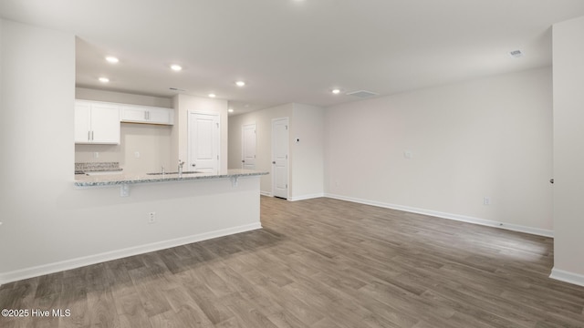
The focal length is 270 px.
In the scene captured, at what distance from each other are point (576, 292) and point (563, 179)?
1033mm

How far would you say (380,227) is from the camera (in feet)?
14.6

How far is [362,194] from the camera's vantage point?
255 inches

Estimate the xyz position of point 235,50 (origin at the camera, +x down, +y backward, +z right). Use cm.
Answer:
(-141, -331, -70)

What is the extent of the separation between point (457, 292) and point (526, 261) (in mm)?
1410

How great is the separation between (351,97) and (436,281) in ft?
14.6

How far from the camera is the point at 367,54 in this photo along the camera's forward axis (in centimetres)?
343

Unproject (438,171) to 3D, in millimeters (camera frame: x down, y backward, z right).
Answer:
(150, -5152, 2826)

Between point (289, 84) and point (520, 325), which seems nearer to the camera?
point (520, 325)

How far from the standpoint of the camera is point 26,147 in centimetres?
263

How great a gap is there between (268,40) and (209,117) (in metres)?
3.44

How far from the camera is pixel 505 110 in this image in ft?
14.2

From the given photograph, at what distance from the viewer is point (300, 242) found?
12.1 ft

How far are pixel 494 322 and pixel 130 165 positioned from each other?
20.2ft

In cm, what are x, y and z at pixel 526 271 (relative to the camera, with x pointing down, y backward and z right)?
(114, -283, 248)

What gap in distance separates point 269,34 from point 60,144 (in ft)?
8.13

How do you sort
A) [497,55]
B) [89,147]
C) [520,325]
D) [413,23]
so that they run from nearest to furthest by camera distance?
[520,325] → [413,23] → [497,55] → [89,147]

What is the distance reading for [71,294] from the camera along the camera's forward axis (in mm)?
2328

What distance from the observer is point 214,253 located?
3285 millimetres

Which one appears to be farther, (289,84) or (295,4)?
(289,84)

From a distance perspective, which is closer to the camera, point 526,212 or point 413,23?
point 413,23

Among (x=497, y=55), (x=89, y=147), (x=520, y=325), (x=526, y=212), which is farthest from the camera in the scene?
(x=89, y=147)

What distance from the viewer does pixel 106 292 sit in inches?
92.9
